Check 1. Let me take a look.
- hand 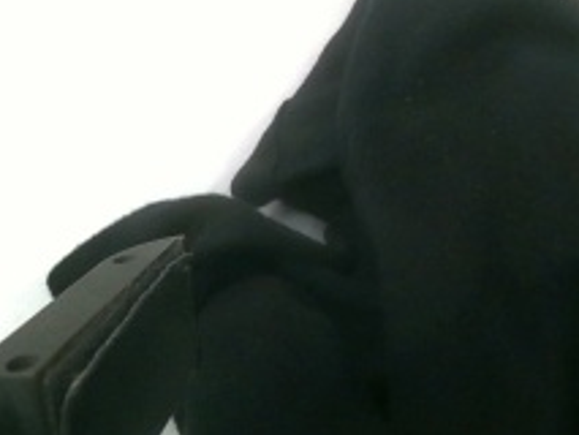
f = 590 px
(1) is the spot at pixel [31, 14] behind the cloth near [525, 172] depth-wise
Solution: yes
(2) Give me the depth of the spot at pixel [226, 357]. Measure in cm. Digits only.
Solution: 14.0
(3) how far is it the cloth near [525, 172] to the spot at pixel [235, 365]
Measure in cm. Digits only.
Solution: 9.2
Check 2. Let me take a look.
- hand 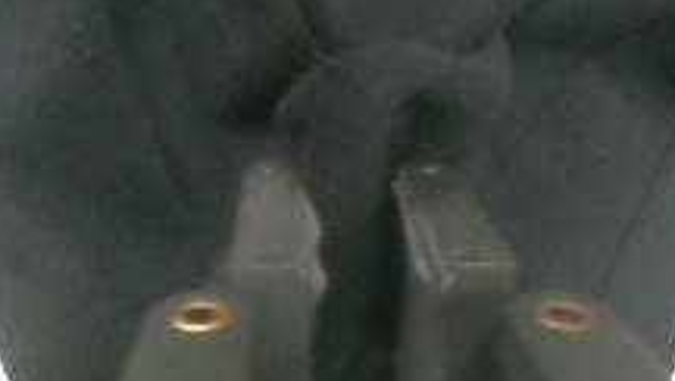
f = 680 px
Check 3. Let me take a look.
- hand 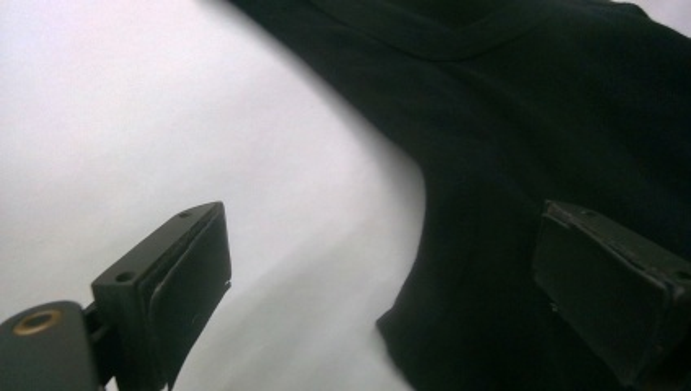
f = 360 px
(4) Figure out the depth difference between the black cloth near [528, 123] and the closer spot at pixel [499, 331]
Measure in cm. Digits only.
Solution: 5.3
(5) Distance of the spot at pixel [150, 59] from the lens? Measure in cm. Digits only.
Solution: 17.6
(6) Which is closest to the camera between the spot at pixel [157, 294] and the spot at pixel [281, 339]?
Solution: spot at pixel [157, 294]
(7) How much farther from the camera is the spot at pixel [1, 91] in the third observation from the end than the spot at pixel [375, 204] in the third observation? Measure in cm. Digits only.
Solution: 8.4
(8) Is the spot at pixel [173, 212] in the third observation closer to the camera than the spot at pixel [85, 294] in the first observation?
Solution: no
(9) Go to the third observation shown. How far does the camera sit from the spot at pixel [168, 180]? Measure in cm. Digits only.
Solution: 14.8
